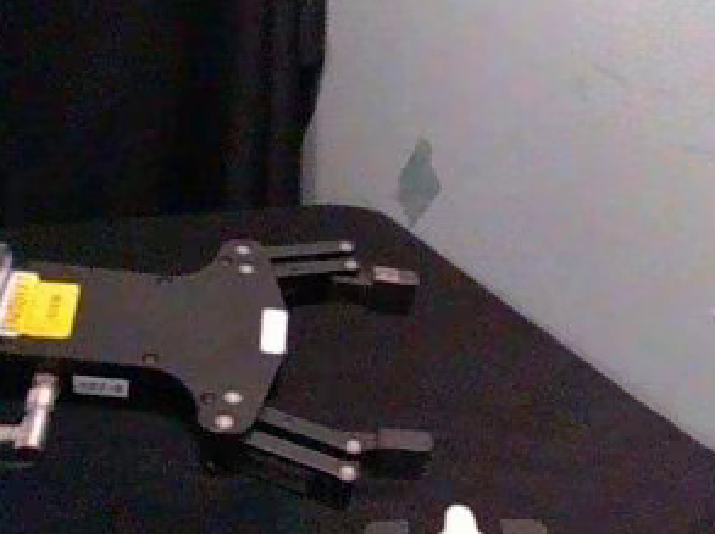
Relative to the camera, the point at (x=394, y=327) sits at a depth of 65 centimeters.
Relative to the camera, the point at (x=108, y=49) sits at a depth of 92 centimeters.
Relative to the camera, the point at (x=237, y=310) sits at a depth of 34 centimeters.
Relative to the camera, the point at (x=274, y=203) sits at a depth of 100 centimeters.
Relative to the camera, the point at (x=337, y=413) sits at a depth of 54 centimeters.
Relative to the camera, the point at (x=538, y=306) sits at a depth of 67 centimeters.
